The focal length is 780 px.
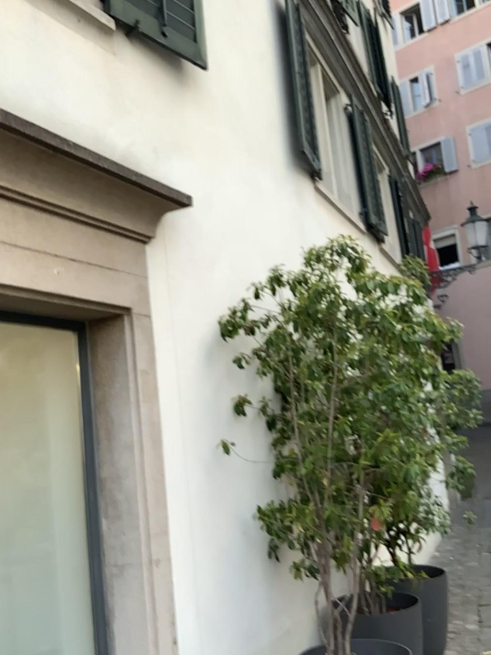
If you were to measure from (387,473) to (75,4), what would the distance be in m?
2.66

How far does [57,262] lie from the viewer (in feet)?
10.2

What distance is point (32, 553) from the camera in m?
3.70

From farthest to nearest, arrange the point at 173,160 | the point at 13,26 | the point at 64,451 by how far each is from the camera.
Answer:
the point at 173,160, the point at 64,451, the point at 13,26

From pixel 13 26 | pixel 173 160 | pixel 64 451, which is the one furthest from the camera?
pixel 173 160

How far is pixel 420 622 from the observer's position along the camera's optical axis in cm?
442

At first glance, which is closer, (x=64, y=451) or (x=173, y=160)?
(x=64, y=451)

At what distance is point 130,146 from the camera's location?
363cm

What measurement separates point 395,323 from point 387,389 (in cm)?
34

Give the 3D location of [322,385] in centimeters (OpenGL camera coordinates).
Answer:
(39, -29, -393)

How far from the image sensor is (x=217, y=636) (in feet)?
12.2

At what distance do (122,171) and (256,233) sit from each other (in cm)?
170

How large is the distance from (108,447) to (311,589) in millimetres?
1844

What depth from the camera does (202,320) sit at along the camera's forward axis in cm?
408

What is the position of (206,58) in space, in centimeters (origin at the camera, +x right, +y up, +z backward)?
(-23, 157, -454)

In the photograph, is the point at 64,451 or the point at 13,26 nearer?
the point at 13,26

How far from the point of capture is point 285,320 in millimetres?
4175

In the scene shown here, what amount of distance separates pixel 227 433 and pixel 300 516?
1.89 ft

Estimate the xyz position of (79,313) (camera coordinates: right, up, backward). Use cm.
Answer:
(-71, 6, -336)

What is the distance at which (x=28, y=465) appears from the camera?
3.76 meters

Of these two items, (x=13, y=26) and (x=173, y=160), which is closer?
(x=13, y=26)

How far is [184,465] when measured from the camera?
12.1ft

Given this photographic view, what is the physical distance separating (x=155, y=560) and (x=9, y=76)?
2068mm
